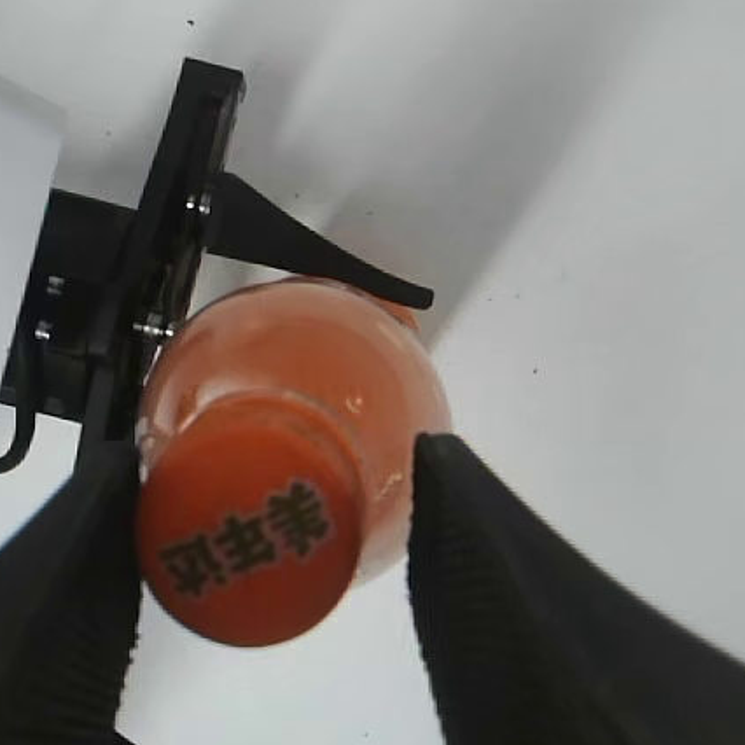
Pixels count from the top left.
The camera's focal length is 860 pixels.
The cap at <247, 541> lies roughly 17 millimetres from the fingertips.
